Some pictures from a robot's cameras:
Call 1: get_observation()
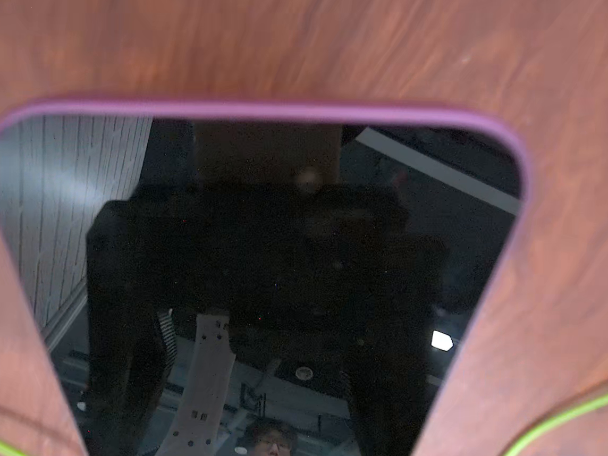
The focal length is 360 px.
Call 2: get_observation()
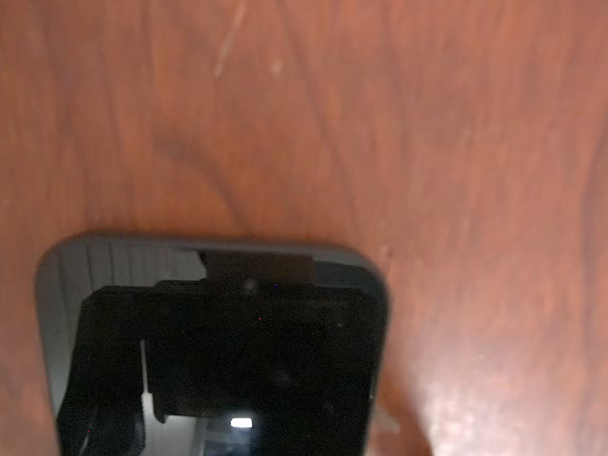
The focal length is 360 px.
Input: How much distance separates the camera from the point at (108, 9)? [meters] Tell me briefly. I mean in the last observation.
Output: Approximately 0.066 meters.
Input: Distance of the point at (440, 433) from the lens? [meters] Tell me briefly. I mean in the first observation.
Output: Close to 0.132 meters.
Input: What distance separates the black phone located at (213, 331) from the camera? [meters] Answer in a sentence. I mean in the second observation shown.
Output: I'd say 0.075 meters.
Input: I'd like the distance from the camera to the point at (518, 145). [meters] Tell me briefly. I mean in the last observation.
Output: Roughly 0.083 meters.
